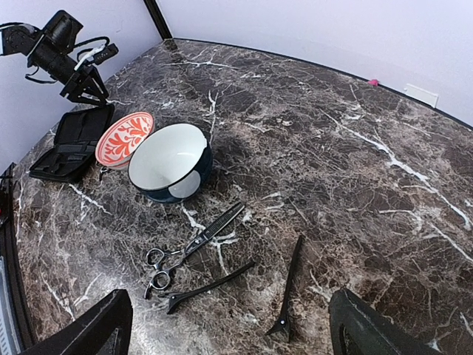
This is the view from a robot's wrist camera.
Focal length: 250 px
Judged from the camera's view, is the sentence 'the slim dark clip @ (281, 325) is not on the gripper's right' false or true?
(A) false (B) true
A
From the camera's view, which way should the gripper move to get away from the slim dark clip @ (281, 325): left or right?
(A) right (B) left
B
